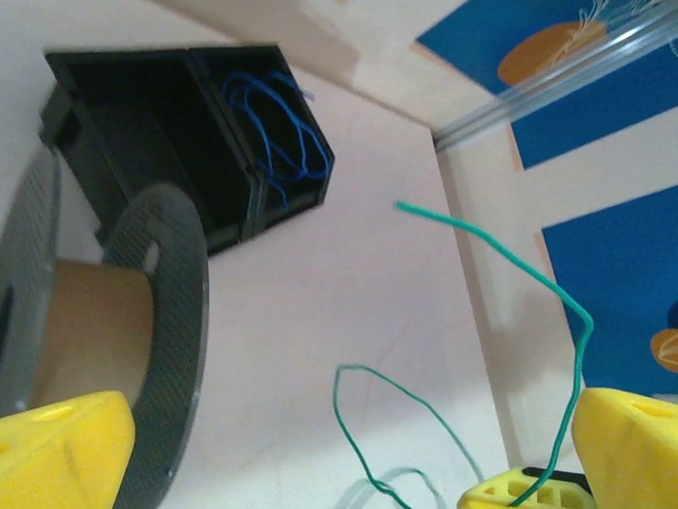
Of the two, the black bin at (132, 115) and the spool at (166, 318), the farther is the black bin.
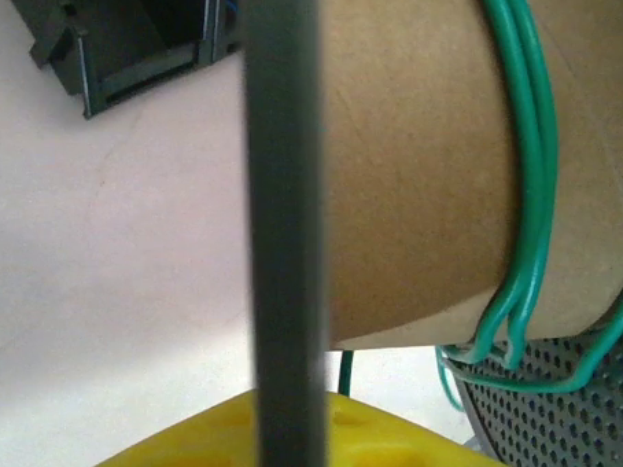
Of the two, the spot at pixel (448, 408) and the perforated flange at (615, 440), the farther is the spot at pixel (448, 408).
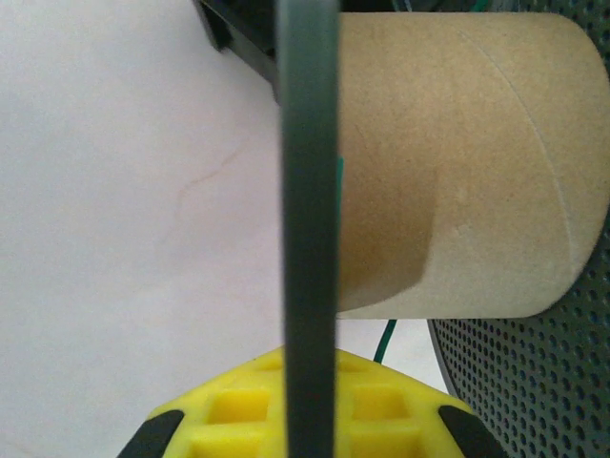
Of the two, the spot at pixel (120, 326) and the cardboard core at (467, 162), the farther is the spot at pixel (120, 326).
